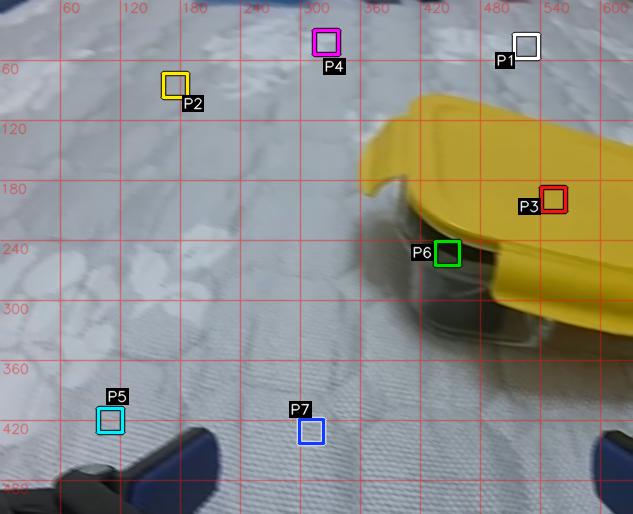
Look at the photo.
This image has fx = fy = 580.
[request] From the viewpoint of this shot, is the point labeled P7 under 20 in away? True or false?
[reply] true
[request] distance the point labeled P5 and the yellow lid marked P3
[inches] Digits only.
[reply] 9.0
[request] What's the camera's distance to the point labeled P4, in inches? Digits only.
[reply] 23.8
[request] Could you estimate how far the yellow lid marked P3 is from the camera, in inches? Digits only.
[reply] 10.7
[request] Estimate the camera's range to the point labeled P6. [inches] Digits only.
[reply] 9.9
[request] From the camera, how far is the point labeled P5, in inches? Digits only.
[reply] 9.2
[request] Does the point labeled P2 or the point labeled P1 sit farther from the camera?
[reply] point labeled P1
